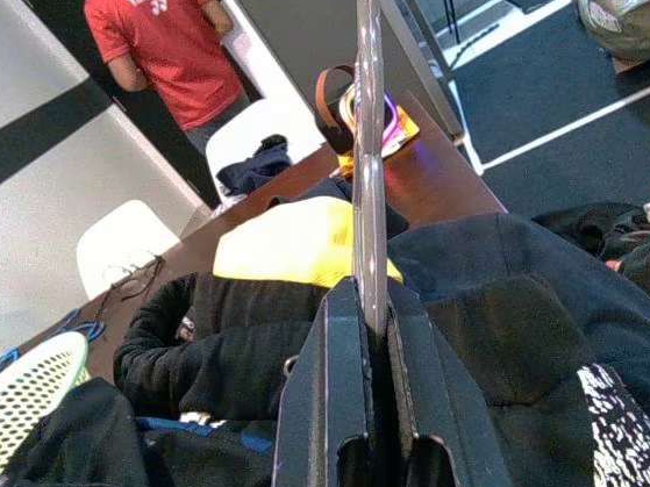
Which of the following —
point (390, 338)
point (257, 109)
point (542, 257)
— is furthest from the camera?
point (257, 109)

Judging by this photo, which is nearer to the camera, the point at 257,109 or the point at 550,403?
the point at 550,403

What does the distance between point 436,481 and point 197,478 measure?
0.177 metres

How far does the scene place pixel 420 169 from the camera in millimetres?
534

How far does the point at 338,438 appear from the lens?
0.215 feet

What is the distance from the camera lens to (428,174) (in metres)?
0.514

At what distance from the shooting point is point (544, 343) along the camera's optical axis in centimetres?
20.0

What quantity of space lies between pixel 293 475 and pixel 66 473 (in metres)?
0.216

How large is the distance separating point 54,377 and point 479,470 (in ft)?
1.992

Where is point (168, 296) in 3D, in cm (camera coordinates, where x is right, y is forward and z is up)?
(-11.8, 35.6, -4.0)

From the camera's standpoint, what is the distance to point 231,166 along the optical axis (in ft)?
3.961

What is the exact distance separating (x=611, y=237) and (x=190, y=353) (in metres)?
0.501

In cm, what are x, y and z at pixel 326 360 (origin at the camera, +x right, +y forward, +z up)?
(0.0, 7.9, -2.0)

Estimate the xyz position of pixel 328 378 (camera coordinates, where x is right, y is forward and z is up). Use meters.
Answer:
(0.001, 0.075, -0.021)

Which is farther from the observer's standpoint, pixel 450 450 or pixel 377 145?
pixel 377 145

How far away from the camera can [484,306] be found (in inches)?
8.28

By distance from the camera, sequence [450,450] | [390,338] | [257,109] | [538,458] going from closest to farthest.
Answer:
1. [450,450]
2. [390,338]
3. [538,458]
4. [257,109]

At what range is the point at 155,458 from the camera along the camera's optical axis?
225 mm

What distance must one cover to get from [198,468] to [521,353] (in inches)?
6.01

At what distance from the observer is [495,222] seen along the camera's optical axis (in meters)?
0.356

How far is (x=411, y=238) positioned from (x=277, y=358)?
198 mm

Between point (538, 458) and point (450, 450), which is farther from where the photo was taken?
point (538, 458)

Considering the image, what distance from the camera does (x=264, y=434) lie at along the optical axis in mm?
232
